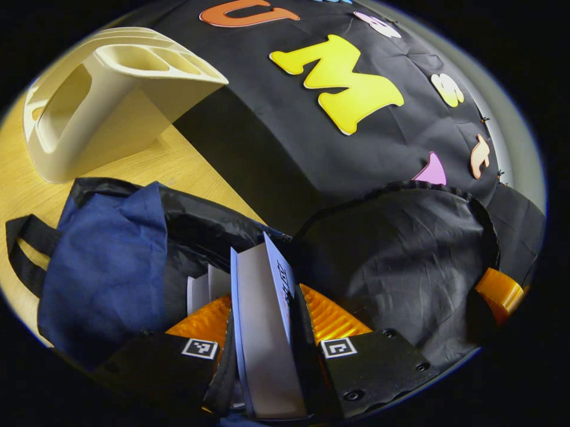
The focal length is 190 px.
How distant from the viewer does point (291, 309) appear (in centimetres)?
11.0

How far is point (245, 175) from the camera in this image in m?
0.470

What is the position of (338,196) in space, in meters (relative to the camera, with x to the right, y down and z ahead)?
(0.151, -0.054, 0.515)

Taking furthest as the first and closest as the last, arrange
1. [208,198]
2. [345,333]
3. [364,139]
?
[364,139]
[208,198]
[345,333]

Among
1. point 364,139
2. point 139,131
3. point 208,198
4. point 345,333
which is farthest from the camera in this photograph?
point 364,139

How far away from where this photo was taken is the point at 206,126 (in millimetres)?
388

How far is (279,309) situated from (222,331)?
0.036 metres

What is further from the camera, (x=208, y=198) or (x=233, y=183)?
(x=233, y=183)

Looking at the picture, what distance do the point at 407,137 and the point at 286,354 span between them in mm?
653

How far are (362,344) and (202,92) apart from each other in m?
0.327

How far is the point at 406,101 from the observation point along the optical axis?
41.2cm

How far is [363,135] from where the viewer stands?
454 millimetres

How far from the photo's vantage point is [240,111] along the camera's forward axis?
0.384 meters

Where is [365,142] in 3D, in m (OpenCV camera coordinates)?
(0.227, -0.225, 0.461)

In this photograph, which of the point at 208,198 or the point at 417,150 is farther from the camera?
the point at 417,150

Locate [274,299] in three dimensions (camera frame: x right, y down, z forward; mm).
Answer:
(-6, 57, 101)

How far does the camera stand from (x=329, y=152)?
46.5cm

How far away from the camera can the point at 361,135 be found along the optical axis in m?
0.454

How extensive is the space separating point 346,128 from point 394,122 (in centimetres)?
17.7

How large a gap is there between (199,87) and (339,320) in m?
0.301

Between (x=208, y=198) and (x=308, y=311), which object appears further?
(x=208, y=198)

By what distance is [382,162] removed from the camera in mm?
484

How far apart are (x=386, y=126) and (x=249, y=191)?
45.9cm
